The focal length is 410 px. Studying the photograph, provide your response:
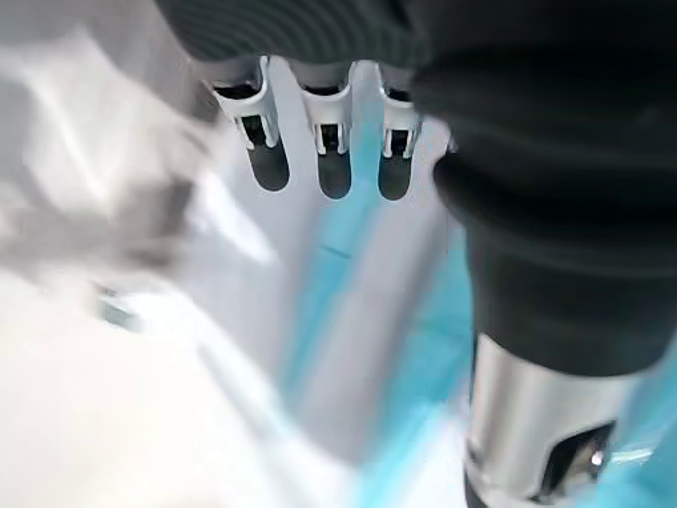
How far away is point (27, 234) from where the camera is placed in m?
0.527

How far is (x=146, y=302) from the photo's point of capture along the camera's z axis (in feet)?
1.590

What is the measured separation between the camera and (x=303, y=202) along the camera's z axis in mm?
316

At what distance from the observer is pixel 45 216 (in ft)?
1.749

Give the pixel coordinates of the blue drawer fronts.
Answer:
(430,350)

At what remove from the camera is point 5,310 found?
0.541m

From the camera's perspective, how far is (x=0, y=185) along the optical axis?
0.498 m

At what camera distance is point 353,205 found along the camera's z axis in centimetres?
27.4
